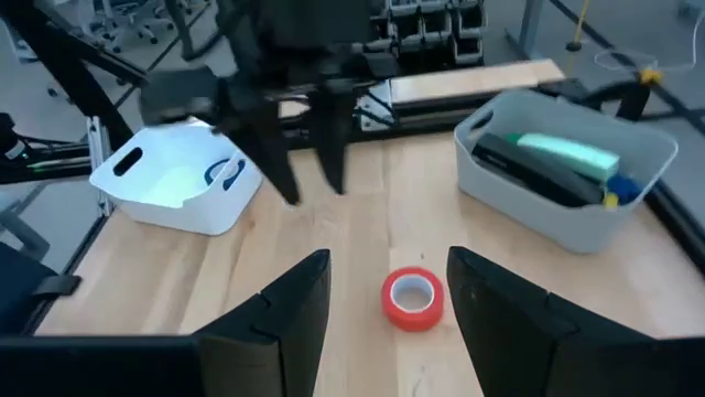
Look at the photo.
<question>Give me the depth of the red roll @ (411,298). Use m. Just the number.</question>
<answer>0.370</answer>
<question>Are the gripper fingertips closer than 0.2 meters to the green-topped stapler @ (556,154)?</question>
<answer>no</answer>
<question>how far is the red roll @ (411,298) off the gripper centerline, left or right, in m?</question>
<answer>right 0.049</answer>
<question>In the wrist-mounted camera's frame, is an up or a down shift needed to point at the red roll @ (411,298)?</question>
<answer>down</answer>
